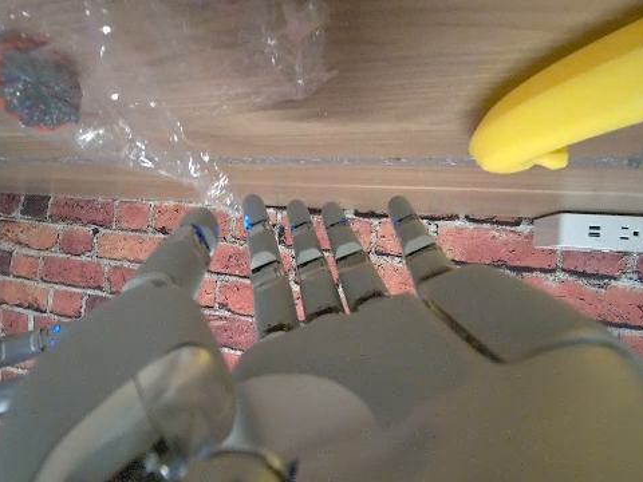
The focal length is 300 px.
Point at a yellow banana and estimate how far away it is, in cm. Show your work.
Location: (592, 87)
Edges: (584, 47), (619, 128)
Size in the image = √((619 − 584)² + (128 − 47)²) = 88 px
True size ≈ 3.6 cm
Depth = focal length × true size ÷ size in the image = 300 × 3.6 ÷ 88 = 12.3 cm
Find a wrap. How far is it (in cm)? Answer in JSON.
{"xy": [182, 93], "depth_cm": 19.9}
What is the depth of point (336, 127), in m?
0.232
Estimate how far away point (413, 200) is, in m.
0.442
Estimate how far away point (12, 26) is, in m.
0.147
